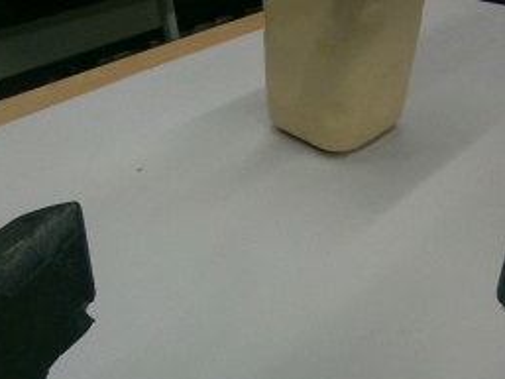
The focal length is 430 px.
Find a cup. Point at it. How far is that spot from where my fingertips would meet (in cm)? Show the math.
Where the fingertips would meet: at (304, 260), depth ≈ 11.2 cm
Cup: at (344, 75), depth ≈ 25.2 cm
Forward = object depth − fingertip depth = 25.2 − 11.2 = 14.0 cm
Right of the fingertips ≈ 3.8 cm
Down from the fingertips ≈ -10.1 cm
Straight-line distance = √(forward² + right² + down²) = √(14.0² + 3.8² + (-10.1)²) = 17.7 cm
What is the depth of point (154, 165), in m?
0.299
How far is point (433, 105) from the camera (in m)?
0.346
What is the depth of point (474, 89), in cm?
36.3
